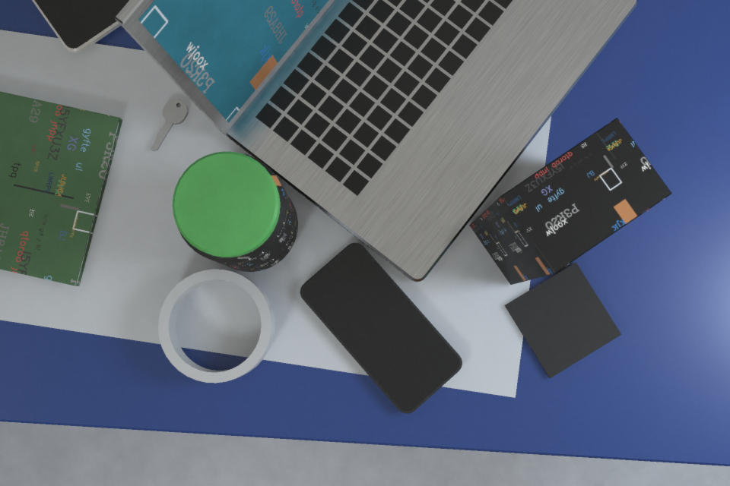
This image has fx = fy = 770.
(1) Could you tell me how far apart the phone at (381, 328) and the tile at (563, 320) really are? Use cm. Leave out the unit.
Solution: 15.4
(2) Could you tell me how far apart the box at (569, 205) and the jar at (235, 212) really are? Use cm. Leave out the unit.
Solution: 22.7
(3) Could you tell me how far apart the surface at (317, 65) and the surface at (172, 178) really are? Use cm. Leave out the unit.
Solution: 15.8
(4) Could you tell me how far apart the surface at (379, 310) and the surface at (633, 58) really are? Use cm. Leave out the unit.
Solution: 31.6
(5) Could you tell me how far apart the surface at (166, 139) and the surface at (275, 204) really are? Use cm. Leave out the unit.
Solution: 18.6
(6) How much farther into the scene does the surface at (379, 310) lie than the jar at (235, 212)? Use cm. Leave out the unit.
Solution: 11.3
